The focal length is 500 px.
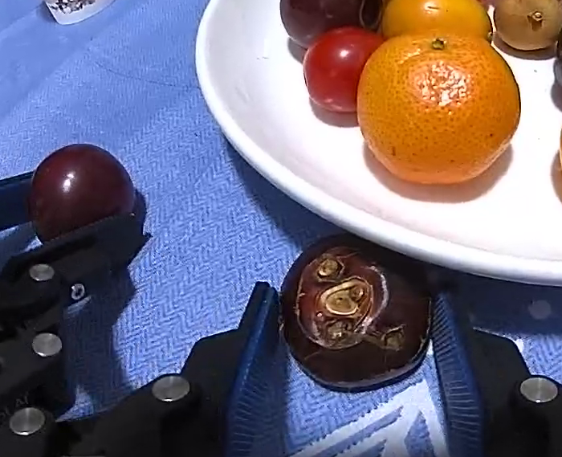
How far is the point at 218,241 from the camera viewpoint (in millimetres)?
163

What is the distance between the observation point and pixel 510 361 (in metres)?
0.086

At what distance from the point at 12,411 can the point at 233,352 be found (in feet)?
0.161

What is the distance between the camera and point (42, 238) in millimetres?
155

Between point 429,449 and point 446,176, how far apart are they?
0.073 m

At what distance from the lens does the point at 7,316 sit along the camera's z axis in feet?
0.348

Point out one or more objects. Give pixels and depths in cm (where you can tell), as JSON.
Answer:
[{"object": "plum", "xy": [82, 190], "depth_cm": 15.1}, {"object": "white oval plate", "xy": [258, 74], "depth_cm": 18.0}, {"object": "dark brown water chestnut", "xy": [355, 319]}]

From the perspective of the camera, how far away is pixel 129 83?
9.03 inches

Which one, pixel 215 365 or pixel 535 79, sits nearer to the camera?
pixel 215 365

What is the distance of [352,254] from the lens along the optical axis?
12.4 cm

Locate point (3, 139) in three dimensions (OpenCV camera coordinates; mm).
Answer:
(-146, -41, 226)

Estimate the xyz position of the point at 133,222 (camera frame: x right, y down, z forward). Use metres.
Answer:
(-0.049, -0.001, 0.161)

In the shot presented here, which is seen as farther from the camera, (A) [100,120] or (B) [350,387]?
(A) [100,120]

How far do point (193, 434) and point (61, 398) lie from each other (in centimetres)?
4.1

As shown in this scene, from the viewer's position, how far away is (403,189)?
145 mm

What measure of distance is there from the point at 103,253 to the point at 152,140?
7.0 centimetres

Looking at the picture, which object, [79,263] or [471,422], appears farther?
[79,263]

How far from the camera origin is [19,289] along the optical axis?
0.113 meters
